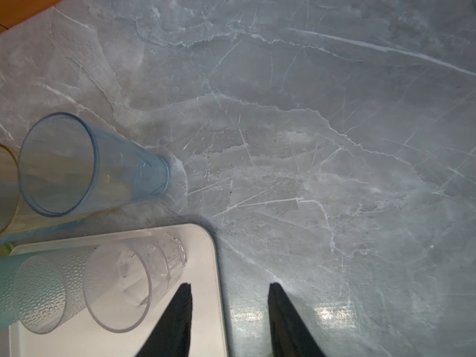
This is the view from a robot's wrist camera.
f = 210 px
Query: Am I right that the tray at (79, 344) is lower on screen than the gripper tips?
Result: Yes
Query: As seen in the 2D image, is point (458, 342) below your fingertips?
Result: Yes
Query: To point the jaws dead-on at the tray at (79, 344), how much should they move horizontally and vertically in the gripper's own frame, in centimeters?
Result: Left by 24.0 centimeters, then down by 27.8 centimeters
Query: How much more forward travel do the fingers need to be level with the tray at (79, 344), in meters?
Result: 0.117 meters
